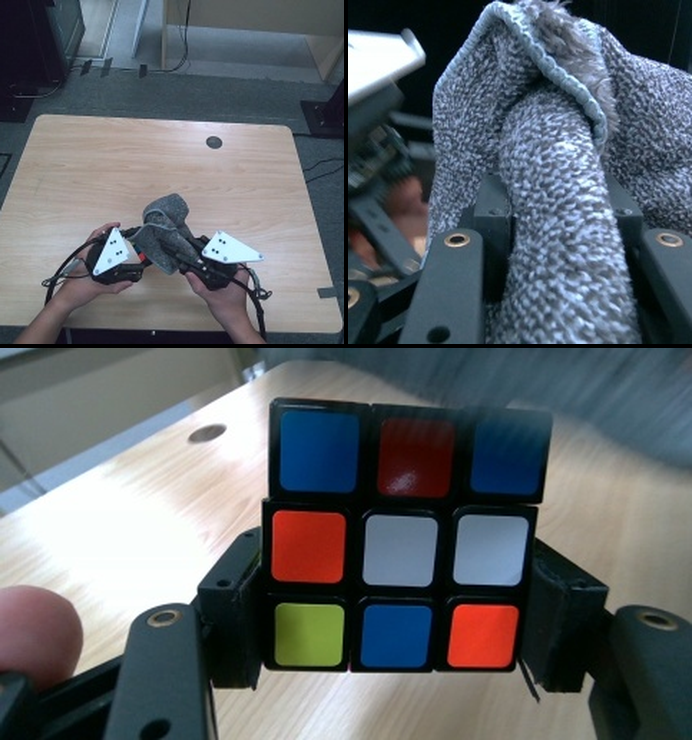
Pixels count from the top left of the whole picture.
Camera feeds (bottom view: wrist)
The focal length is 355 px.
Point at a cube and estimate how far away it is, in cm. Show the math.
Pixel: (404, 536)
Endpoints: (365, 549), (436, 552)
Size in pixels = √((436 − 365)² + (552 − 549)²) = 71 px
True size ≈ 1.6 cm
Depth = focal length × true size / size in pixels = 355 × 1.6 / 71 = 8.0 cm
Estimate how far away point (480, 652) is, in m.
0.087
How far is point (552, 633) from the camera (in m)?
0.074
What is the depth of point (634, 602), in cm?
18.3
